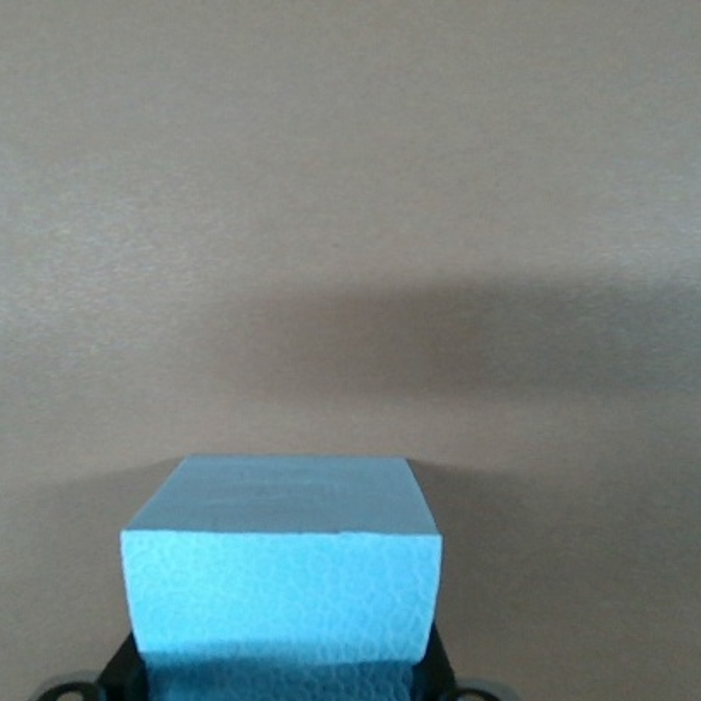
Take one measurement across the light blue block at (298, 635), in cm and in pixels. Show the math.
Actual span ≈ 5.7 cm
Endpoints: (135, 635), (428, 635)
Span in the image = 428 - 135 = 293 px
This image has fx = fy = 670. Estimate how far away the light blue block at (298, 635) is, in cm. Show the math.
Depth = focal length · actual span / span in the image = 670 · 5.7 / 293 = 13.0 cm
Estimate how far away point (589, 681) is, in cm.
18.8
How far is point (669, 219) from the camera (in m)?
0.17
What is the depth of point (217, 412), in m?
0.18
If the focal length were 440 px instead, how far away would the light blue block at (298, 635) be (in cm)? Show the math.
Depth = focal length · actual span / span in the image = 440 · 5.7 / 293 = 8.6 cm
